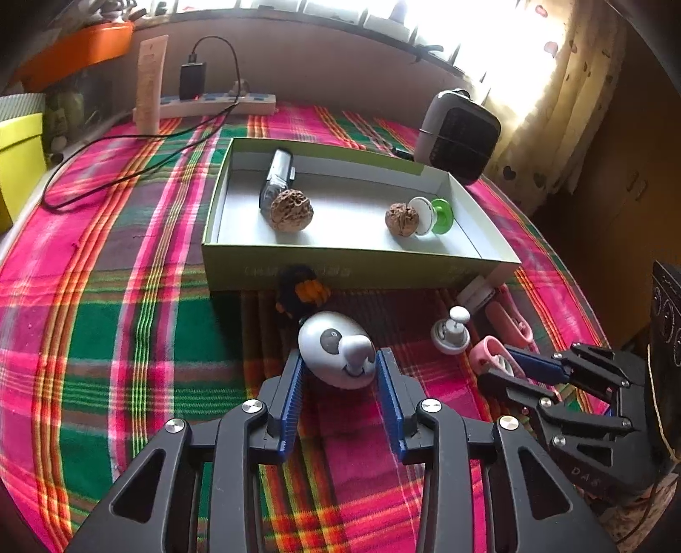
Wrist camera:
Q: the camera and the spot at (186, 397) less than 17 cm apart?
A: yes
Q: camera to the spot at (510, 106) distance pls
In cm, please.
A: roughly 51.1 cm
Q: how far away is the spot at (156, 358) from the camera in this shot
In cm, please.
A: roughly 10.5 cm
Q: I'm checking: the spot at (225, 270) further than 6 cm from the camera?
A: yes
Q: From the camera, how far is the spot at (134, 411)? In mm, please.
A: roughly 85 mm
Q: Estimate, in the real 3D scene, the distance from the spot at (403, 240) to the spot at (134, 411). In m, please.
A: roughly 0.220 m
